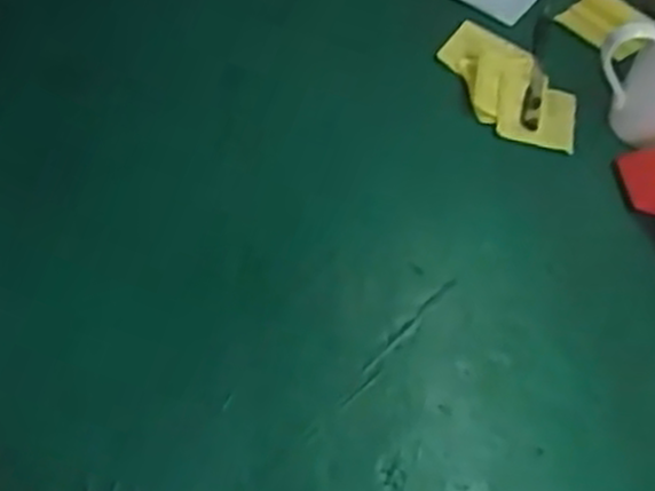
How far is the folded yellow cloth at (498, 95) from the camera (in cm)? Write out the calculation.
Edges: (452, 34), (571, 153)
Real span ~ 13.8 cm
Apparent span = sqrt((571 - 452)**2 + (153 - 34)**2) = 168 px
Focal length ~ 890 px
Distance = focal length * real span / apparent span = 890 * 13.8 / 168 = 73.1 cm
